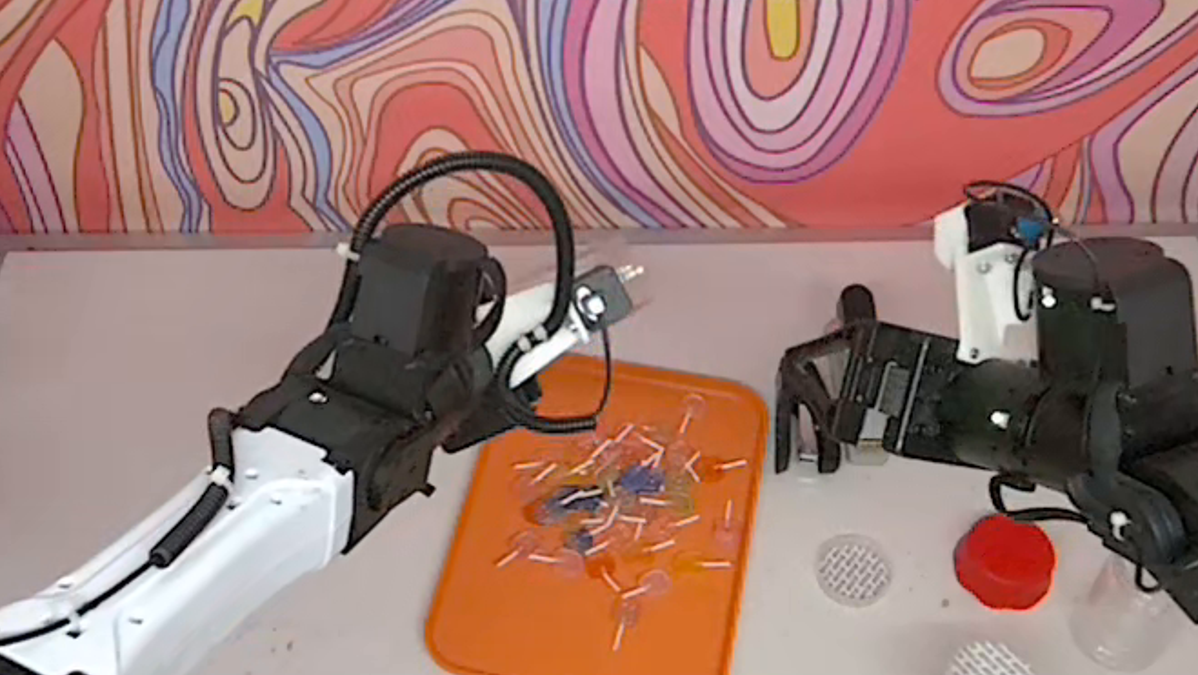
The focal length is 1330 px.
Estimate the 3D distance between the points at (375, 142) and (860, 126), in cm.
43.2
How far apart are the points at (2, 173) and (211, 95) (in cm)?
21.5
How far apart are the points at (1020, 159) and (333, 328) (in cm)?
76.5
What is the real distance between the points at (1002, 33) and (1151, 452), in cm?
61.4
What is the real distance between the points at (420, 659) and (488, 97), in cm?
48.7
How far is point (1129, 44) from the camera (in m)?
1.119
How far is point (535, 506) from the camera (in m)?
1.028
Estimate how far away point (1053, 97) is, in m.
1.159
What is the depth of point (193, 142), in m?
1.184
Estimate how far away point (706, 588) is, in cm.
98.9
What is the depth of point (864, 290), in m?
1.116
